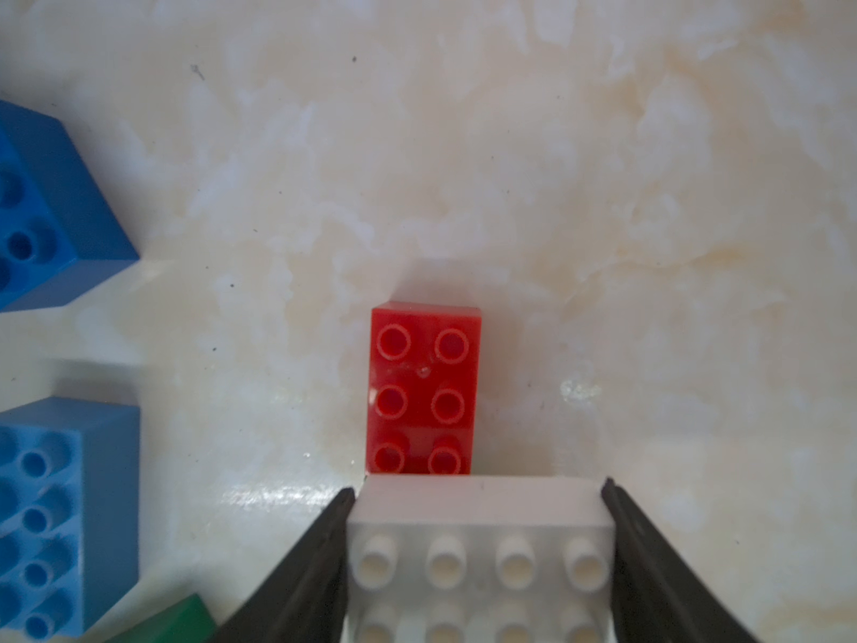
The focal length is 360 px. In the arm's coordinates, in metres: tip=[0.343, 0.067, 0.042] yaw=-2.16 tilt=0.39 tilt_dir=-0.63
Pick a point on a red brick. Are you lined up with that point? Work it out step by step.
Red brick: at (424, 389)
Where the gripper would land: (482, 516)
Error right in the picture ≈ -0.016 m
Error up in the picture ≈ 0.029 m
Picture right, in the arm's axes = (cos(yaw), sin(yaw)) = (cos(-2.16), sin(-2.16)) = (-0.556, -0.831)
Picture up, in the arm's axes = (-sin(yaw), cos(yaw)) = (0.831, -0.556)
Move = error right * picture right + error up * picture up = -0.016 * (-0.556, -0.831) + 0.029 * (0.831, -0.556) = (0.033, -0.003) m
New position = tip + move = (0.343, 0.067) + (0.033, -0.003) = (0.376, 0.064) m
Length of the move = sqrt(0.033^2 + (-0.003)^2) = 0.033 m
Lined up (within 0.02 m)? 0.033 >= 0.02, so no
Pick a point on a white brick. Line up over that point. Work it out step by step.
White brick: at (479, 535)
Where the gripper would land: (482, 516)
Error right in the picture ≈ 0.000 m
Error up in the picture ≈ 0.009 m, after correcting for the viewing angle (in raw pixels, the point is below the landing spot)
Picture right, in the arm's axes = (cos(yaw), sin(yaw)) = (cos(-2.16), sin(-2.16)) = (-0.556, -0.831)
Picture up, in the arm's axes = (-sin(yaw), cos(yaw)) = (0.831, -0.556)
Move = error right * picture right + error up * picture up = 0.000 * (-0.556, -0.831) + 0.009 * (0.831, -0.556) = (0.007, -0.005) m
New position = tip + move = (0.343, 0.067) + (0.007, -0.005) = (0.350, 0.062) m
Length of the move = sqrt(0.007^2 + (-0.005)^2) = 0.009 m
Lined up to begin with (within 0.02 m)? 0.009 < 0.02, so yes
